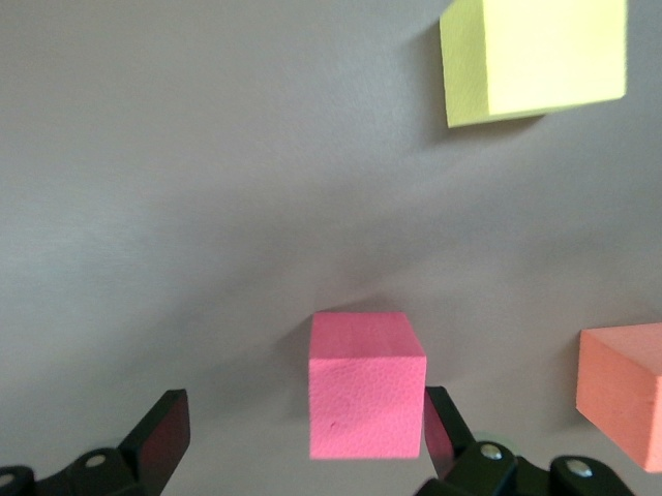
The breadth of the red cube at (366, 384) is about 6.1 cm.
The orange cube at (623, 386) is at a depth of 23.4 cm.
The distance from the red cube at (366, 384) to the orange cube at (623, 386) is 15.6 cm.
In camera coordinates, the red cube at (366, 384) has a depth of 20.9 cm.
